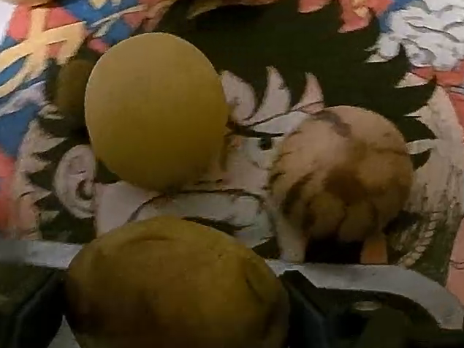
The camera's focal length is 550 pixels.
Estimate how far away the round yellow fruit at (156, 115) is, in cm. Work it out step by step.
Real size ≈ 6.1 cm
Edges: (132, 36), (180, 190)
Size in pixels = sqrt((180 - 132)^2 + (190 - 36)^2) = 161 px
Depth = focal length * real size / size in pixels = 550 * 6.1 / 161 = 20.8 cm
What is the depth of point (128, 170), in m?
0.204
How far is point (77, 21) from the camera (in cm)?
28.9
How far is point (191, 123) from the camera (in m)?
0.201
